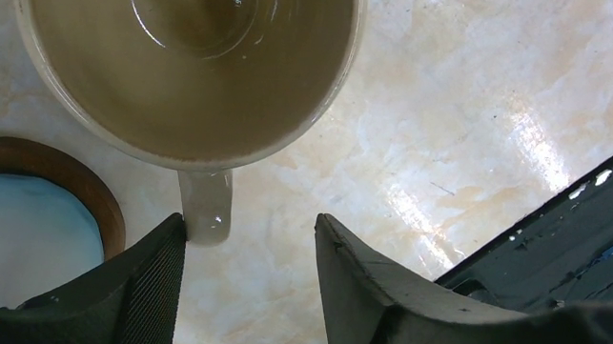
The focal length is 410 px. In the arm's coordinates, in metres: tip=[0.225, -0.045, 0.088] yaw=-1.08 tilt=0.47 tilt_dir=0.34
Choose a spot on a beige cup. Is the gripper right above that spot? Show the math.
Beige cup: pixel (192, 37)
Going straight down, the gripper lands at: (239, 151)
Offset right in the image ≈ -0.021 m
Offset up in the image ≈ 0.060 m
Image right, in the arm's axes = (cos(yaw), sin(yaw)) = (cos(-1.08), sin(-1.08)) = (0.471, -0.882)
Image up, in the arm's axes = (-sin(yaw), cos(yaw)) = (0.882, 0.471)
Move = offset right × image right + offset up × image up = -0.021 × (0.471, -0.882) + 0.060 × (0.882, 0.471) = (0.043, 0.047) m
Goal = tip + move = (0.225, -0.045) + (0.043, 0.047) = (0.268, 0.002) m
Length of the move = √(0.043² + 0.047²) = 0.064 m
Lined up (within 0.02 m)? 0.064 ≥ 0.02, so no
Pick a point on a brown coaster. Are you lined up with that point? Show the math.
Brown coaster: pixel (4, 154)
Going straight down, the gripper lands at: (239, 151)
Offset right in the image ≈ -0.115 m
Offset up in the image ≈ 0.006 m
Image right, in the arm's axes = (cos(yaw), sin(yaw)) = (cos(-1.08), sin(-1.08)) = (0.471, -0.882)
Image up, in the arm's axes = (-sin(yaw), cos(yaw)) = (0.882, 0.471)
Move = offset right × image right + offset up × image up = -0.115 × (0.471, -0.882) + 0.006 × (0.882, 0.471) = (-0.049, 0.104) m
Goal = tip + move = (0.225, -0.045) + (-0.049, 0.104) = (0.176, 0.059) m
Length of the move = √((-0.049)² + 0.104²) = 0.115 m
Lined up (within 0.02 m)? 0.115 ≥ 0.02, so no
